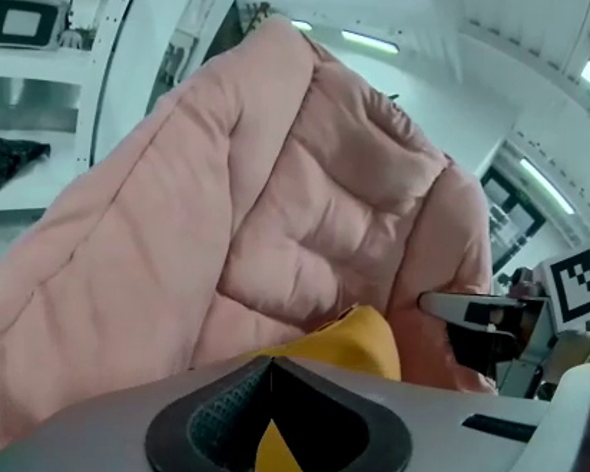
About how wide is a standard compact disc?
About 12 centimetres
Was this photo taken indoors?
Yes, it was taken indoors.
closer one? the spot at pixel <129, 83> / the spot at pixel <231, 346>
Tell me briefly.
Closer: the spot at pixel <231, 346>
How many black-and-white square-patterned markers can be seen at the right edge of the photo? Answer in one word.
One
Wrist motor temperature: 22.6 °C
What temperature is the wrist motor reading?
The wrist motor is reading 22.6 °C.
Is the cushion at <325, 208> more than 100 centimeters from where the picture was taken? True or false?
False
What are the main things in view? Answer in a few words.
Pink padded seat, yellow object, white shelves, ceiling lights
